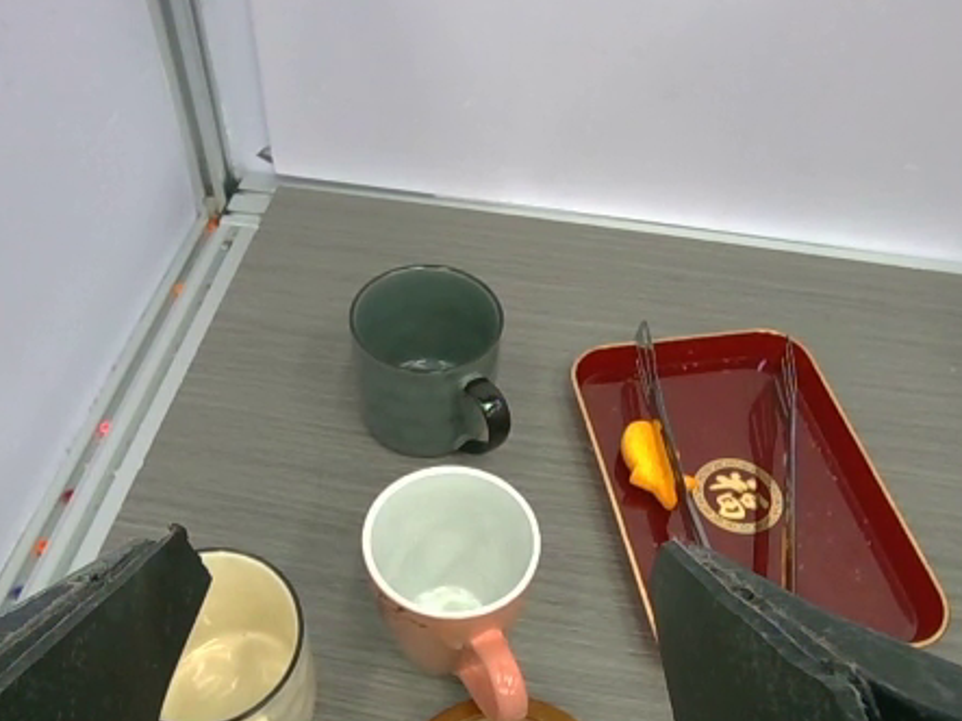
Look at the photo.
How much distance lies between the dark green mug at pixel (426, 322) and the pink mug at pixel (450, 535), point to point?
approx. 16.4 centimeters
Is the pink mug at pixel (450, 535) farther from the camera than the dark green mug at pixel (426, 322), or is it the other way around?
the dark green mug
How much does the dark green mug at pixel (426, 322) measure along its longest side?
approx. 11.5 centimeters
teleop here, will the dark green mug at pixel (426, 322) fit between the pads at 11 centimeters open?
yes
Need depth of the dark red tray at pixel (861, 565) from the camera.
approx. 49.6 centimeters
